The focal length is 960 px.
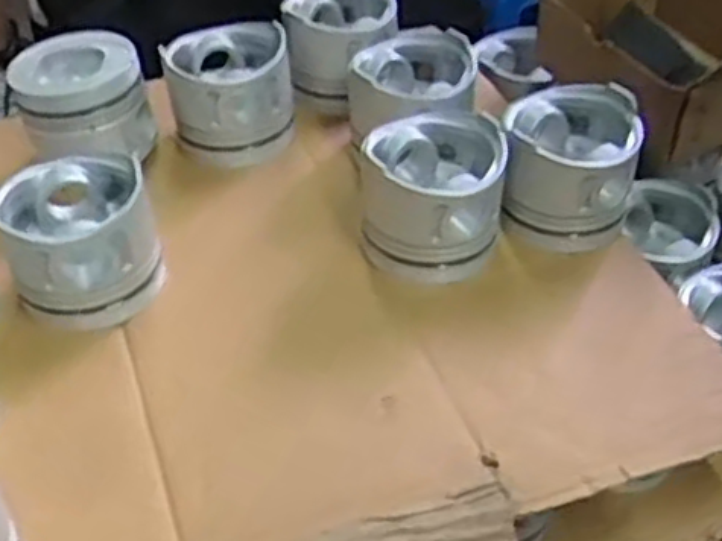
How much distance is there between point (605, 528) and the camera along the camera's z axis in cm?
66.5

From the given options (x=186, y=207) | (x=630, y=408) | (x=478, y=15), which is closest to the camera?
(x=630, y=408)

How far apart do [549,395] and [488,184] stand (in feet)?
0.496

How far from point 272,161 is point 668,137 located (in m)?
0.333

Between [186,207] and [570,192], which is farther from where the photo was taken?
[186,207]

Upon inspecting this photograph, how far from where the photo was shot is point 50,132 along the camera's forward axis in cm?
78.9

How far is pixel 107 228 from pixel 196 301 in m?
0.092

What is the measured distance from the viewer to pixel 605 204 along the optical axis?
0.707m

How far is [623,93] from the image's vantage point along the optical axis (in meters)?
0.720

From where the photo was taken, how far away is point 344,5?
2.917ft

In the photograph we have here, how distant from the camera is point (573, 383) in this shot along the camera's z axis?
642 millimetres

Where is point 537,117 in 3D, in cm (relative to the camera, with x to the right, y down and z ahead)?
(13.5, -11.7, 73.7)

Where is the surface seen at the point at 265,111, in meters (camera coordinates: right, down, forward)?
(-0.080, -0.132, 0.806)

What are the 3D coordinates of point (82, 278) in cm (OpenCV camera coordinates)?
(-19.1, 0.6, 66.9)

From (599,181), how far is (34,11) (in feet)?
2.684

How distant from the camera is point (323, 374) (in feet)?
2.105

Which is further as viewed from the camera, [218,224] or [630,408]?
[218,224]

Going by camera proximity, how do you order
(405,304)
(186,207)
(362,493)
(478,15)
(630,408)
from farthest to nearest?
(478,15)
(186,207)
(405,304)
(630,408)
(362,493)

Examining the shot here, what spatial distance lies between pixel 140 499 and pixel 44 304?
16.9 cm

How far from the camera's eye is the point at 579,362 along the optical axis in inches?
25.87

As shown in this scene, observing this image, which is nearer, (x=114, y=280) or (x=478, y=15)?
(x=114, y=280)

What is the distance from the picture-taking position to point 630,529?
667 millimetres

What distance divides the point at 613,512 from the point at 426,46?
1.317 ft
